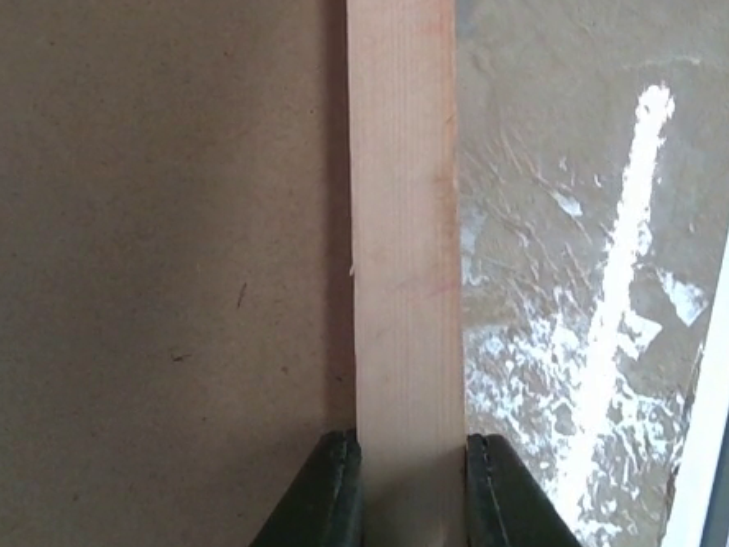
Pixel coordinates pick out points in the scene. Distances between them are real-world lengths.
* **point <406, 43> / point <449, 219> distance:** 27 mm
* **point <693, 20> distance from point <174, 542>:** 175 mm
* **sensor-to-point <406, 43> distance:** 92 mm
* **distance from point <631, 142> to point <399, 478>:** 122 mm
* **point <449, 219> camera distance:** 91 mm
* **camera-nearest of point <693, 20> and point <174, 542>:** Point <174, 542>
